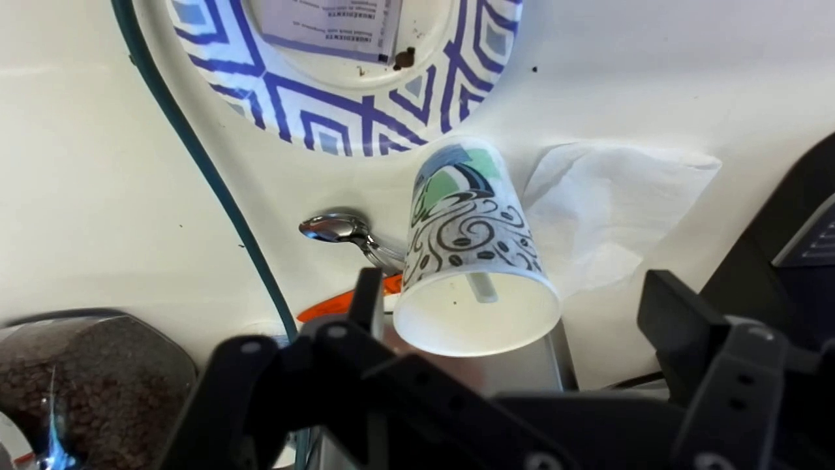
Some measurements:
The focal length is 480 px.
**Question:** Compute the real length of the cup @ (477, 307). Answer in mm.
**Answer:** 123 millimetres

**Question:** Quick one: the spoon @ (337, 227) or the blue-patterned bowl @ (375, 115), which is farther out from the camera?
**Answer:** the spoon

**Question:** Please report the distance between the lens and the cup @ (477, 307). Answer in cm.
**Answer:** 27.0 centimetres

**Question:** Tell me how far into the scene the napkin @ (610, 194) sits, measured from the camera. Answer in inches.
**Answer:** 13.3 inches

